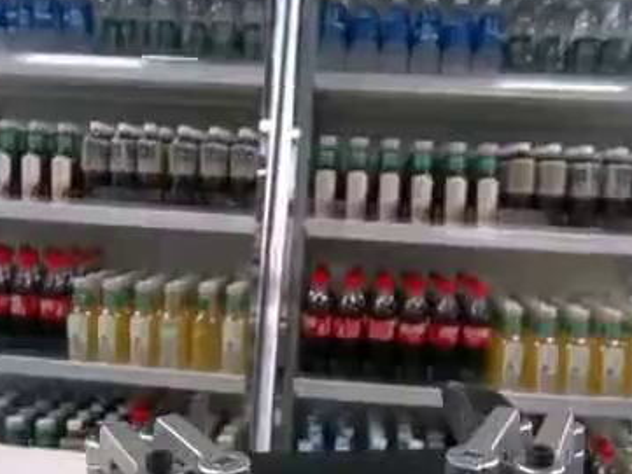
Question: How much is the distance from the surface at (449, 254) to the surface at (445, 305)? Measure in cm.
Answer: Best guess: 31.0 cm.

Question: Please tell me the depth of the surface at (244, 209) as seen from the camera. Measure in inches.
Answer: Around 54.2 in.

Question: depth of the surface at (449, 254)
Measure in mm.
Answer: The depth is 1580 mm.

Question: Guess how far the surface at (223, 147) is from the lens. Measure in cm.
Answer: The camera is 136.9 cm from the surface at (223, 147).

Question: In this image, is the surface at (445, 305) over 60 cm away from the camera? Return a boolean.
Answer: true

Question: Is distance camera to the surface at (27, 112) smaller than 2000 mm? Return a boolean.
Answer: true

